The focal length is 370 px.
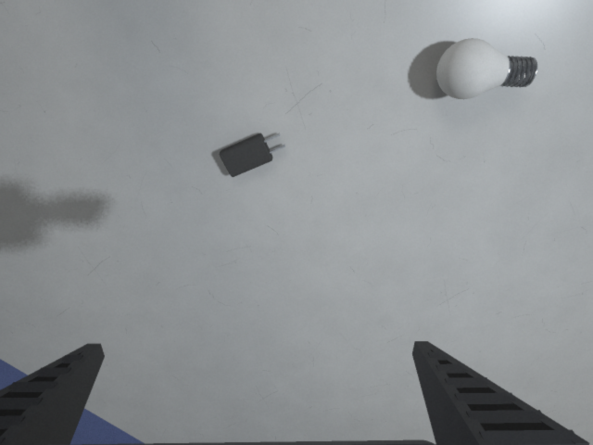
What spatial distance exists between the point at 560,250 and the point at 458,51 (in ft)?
0.974

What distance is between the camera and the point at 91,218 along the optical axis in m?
0.425

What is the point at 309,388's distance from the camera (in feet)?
1.882

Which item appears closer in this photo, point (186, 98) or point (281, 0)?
point (281, 0)

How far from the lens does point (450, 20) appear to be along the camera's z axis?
0.332m

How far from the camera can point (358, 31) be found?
0.335 metres

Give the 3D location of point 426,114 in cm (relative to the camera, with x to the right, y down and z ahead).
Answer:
(13.2, -10.9, 37.2)

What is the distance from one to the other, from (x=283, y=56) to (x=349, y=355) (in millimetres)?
411

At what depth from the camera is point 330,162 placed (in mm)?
395

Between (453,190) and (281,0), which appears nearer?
(281,0)

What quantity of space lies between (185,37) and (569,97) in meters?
0.377

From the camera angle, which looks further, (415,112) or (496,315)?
(496,315)

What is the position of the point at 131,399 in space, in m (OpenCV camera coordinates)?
(-0.262, 0.280, 0.582)

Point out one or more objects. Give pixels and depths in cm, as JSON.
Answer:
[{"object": "bulb", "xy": [481, 69], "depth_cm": 30.5}, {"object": "charger", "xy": [247, 154], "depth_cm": 37.3}]

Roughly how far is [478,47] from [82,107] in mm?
370

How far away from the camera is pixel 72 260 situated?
0.454 m

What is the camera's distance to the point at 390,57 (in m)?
0.346

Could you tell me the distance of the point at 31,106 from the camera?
364 mm
